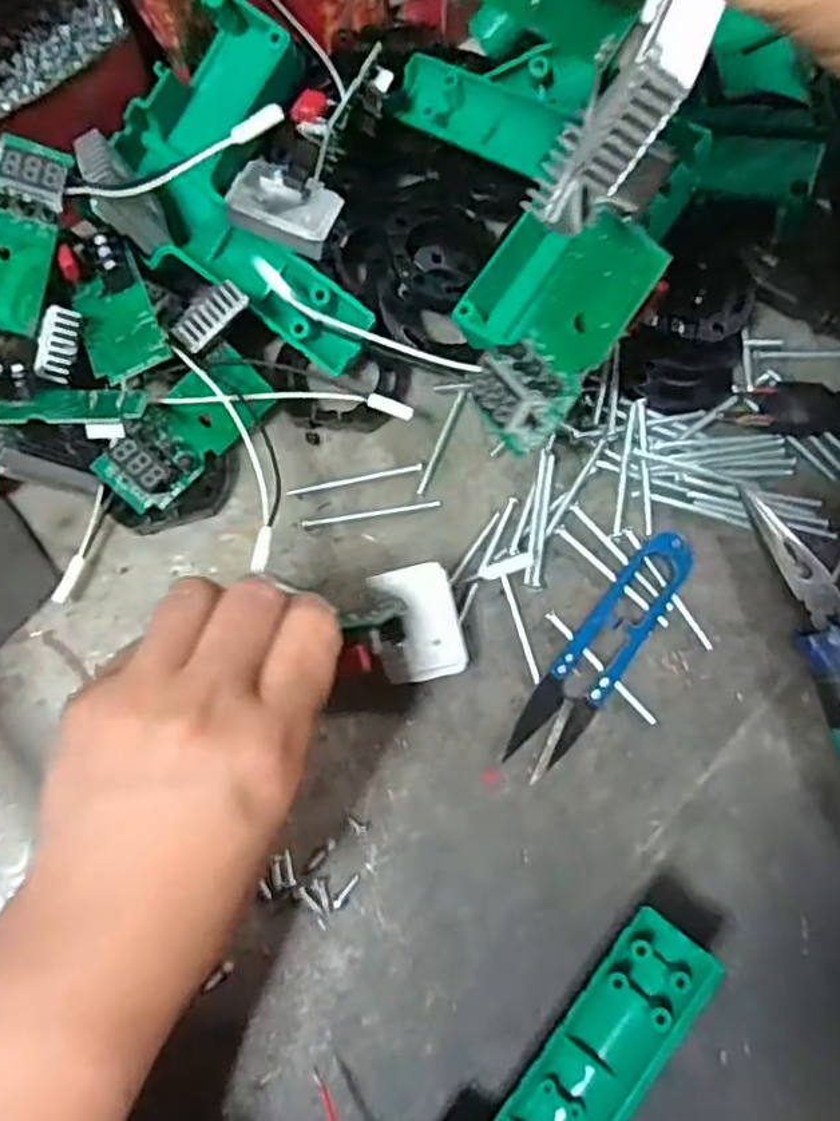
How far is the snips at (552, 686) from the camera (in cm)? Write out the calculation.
Edge pixels: (670, 531), (505, 759)
Actual span ≈ 11.7 cm
Apparent span = √((670 - 505)² + (759 - 531)²) = 281 px
Focal length ≈ 760 px
Distance from the camera = focal length × actual span / apparent span = 760 × 11.7 / 281 = 31.6 cm
